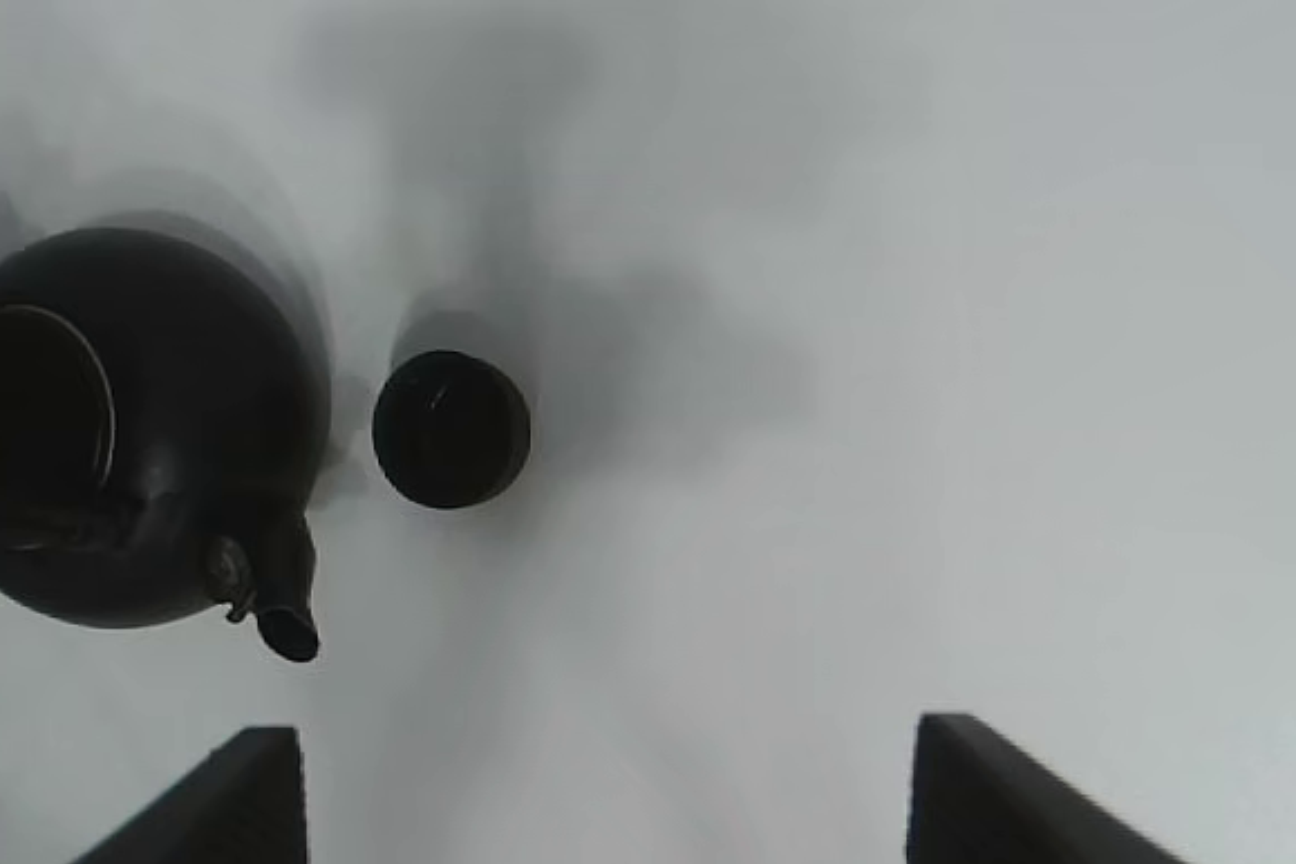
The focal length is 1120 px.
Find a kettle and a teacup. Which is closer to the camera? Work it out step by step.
Kettle: at (113, 428), depth ≈ 33.9 cm
Teacup: at (451, 428), depth ≈ 38.5 cm
Comparison: 33.9 < 38.5
Closer to the camera: kettle
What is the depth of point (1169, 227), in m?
0.325
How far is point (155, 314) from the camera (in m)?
0.356
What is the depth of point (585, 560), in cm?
38.3
